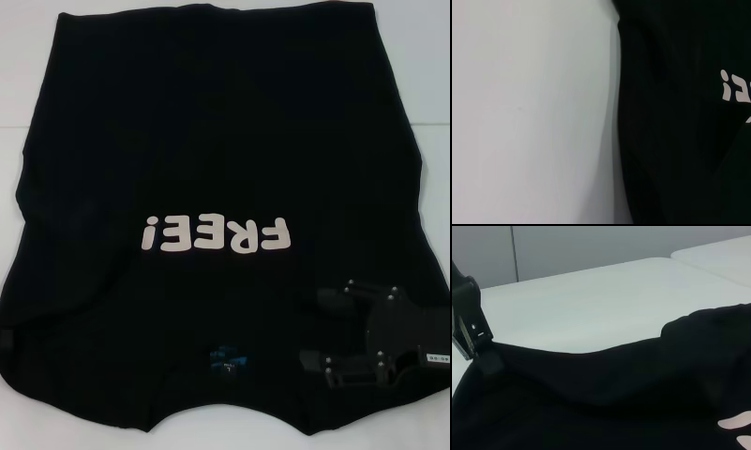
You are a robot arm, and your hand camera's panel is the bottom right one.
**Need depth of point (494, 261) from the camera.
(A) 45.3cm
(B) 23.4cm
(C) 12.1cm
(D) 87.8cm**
(D)

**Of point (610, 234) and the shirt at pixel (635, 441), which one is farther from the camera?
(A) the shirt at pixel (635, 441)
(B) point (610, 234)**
(B)

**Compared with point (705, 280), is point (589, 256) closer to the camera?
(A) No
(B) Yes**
(A)

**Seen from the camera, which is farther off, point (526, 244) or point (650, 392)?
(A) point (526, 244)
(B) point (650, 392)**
(A)

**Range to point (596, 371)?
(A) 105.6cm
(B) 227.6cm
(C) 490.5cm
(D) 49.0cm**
(D)

